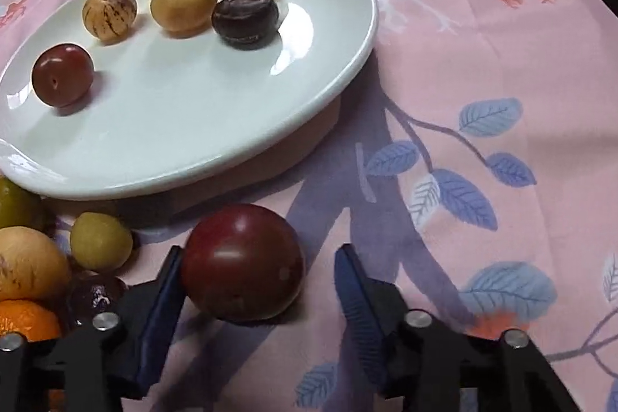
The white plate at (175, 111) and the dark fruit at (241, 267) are 11 cm apart.
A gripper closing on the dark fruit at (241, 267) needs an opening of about 4 cm.
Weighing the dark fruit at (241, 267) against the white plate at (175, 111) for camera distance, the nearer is the dark fruit.
